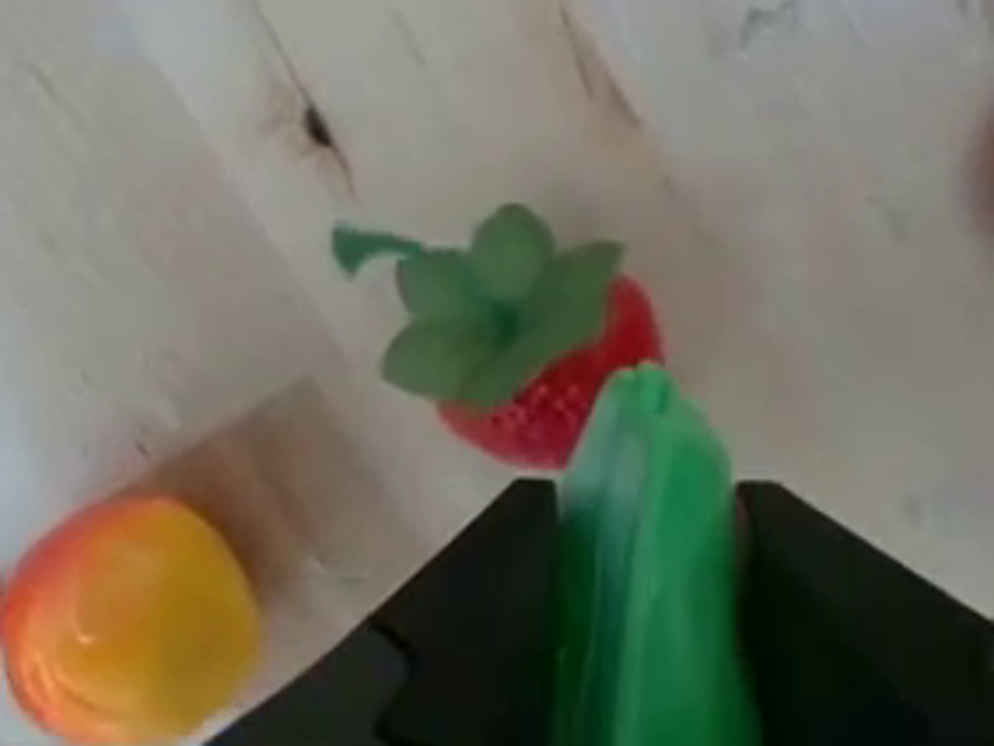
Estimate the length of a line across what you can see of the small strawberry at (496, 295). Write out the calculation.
True size ~ 2.5 cm
Endpoints: (419, 394), (549, 229)
Size in the image = sqrt((549 - 419)**2 + (394 - 229)**2) = 210 px
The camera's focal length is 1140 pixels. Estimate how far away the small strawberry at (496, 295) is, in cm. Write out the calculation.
Distance = focal length * true size / size in the image = 1140 * 2.5 / 210 = 13.6 cm
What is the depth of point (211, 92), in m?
0.137
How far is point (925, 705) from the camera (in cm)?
6.4
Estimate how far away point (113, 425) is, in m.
0.148
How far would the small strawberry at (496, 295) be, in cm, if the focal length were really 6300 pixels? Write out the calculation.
Distance = focal length * true size / size in the image = 6300 * 2.5 / 210 = 75.0 cm
